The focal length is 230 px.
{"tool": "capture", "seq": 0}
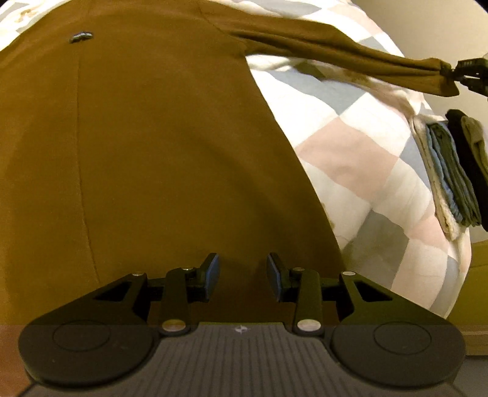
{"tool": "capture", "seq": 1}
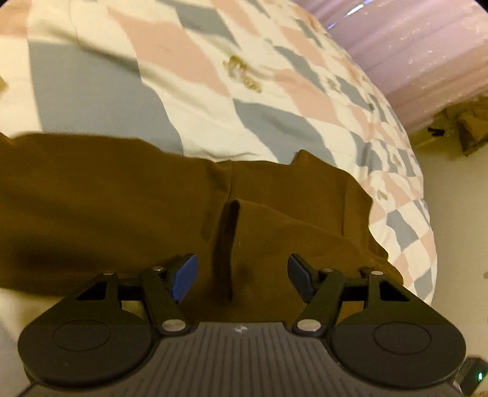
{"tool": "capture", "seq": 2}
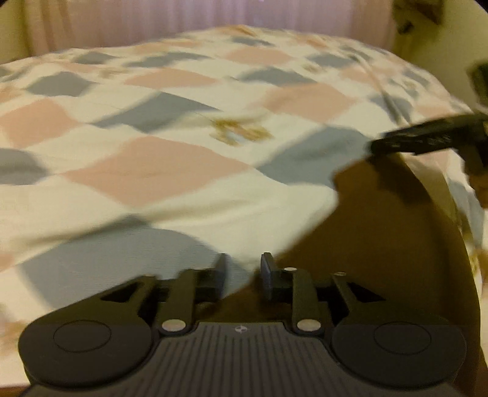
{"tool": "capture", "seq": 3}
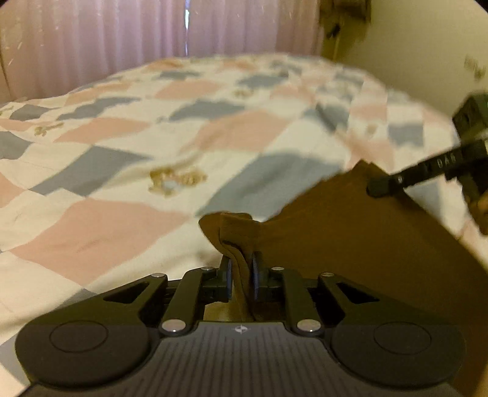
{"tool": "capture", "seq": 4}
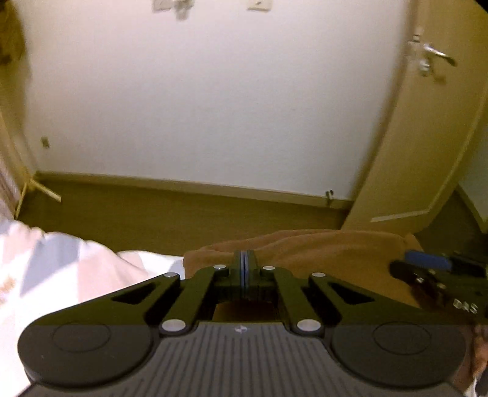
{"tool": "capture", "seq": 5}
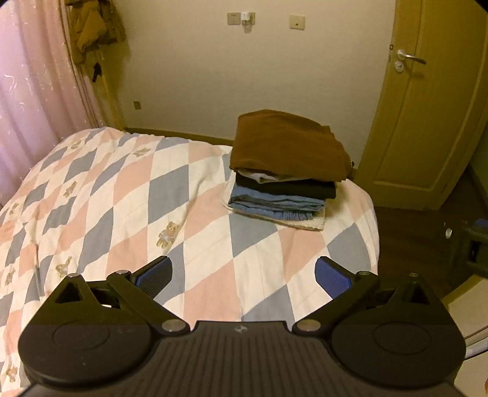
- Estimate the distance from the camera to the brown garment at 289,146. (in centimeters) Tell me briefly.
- Looks like 50.6 centimeters.
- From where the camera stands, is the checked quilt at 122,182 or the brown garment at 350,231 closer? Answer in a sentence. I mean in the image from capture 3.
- The brown garment sits closer.
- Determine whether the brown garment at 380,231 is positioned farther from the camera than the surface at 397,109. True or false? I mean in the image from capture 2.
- False.
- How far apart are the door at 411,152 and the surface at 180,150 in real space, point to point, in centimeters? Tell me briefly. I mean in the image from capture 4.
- Straight line: 112.4 centimeters.
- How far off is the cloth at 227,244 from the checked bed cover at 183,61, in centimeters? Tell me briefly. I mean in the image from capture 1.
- Best guess: 22.1 centimeters.
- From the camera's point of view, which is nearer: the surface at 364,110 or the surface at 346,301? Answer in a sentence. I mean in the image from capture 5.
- The surface at 346,301 is nearer.
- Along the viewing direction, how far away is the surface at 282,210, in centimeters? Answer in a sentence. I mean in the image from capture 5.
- It's about 56.7 centimeters away.
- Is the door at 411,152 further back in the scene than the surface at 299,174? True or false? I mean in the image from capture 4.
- False.
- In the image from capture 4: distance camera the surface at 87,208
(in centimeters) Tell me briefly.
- 122.2 centimeters from the camera.
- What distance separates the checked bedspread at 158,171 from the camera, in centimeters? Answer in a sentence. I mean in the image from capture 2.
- I'd say 23.4 centimeters.
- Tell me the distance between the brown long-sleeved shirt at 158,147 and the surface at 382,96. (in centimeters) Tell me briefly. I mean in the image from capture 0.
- About 45.2 centimeters, straight-line.
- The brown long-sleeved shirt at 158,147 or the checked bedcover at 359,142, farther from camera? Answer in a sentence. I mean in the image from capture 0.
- The checked bedcover, it's more distant.
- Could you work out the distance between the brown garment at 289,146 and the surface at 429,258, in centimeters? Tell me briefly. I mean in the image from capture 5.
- Close to 133.7 centimeters.
